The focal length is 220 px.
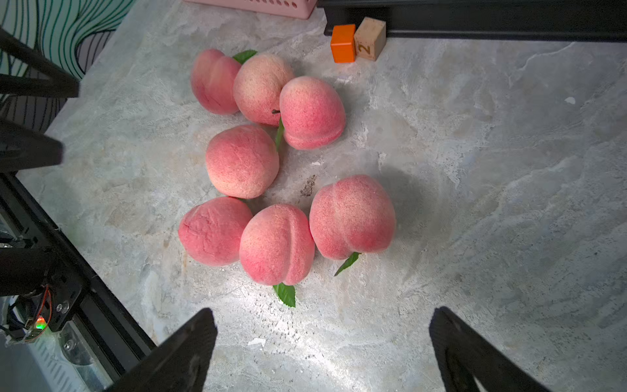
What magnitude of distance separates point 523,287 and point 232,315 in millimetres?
301

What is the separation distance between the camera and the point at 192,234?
0.209 meters

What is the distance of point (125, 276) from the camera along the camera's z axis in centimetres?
31.4

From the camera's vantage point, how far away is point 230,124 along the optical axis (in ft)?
1.100

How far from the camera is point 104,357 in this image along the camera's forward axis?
28.7 centimetres

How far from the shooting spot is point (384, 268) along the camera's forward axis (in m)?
0.232

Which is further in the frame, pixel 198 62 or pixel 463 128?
pixel 198 62

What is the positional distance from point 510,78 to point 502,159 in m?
0.091

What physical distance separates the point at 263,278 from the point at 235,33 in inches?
15.30

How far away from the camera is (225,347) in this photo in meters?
0.255

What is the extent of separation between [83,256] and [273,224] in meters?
0.365

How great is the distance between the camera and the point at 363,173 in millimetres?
261

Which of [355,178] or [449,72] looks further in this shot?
[449,72]

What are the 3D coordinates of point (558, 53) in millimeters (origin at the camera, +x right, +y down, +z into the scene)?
(259, -142, 237)

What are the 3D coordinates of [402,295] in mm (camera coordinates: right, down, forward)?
(84, 95, 223)

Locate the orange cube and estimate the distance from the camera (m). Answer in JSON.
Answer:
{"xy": [344, 43], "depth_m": 0.280}

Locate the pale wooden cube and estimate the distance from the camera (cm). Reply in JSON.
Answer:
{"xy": [369, 38], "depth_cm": 27.0}

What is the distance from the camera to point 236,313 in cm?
26.1

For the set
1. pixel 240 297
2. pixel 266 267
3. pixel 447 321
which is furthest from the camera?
pixel 240 297
